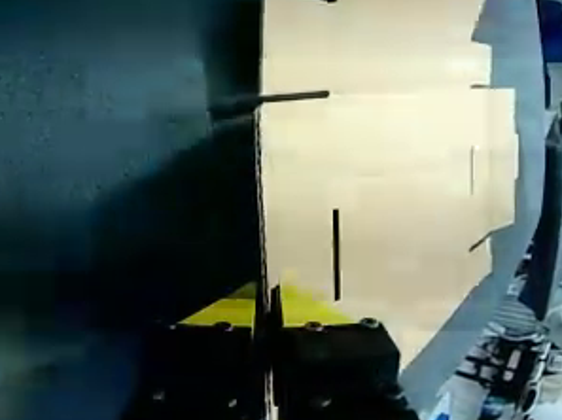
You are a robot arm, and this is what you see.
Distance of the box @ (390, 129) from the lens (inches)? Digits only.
7.0
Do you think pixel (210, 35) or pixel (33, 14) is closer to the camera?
pixel (33, 14)
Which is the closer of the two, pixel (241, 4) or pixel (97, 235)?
pixel (97, 235)
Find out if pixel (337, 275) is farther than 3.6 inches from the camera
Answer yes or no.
Yes.
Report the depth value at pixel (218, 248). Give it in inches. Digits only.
5.3
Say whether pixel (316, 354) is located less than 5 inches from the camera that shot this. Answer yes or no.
Yes.
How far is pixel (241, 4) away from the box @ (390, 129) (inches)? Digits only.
3.6
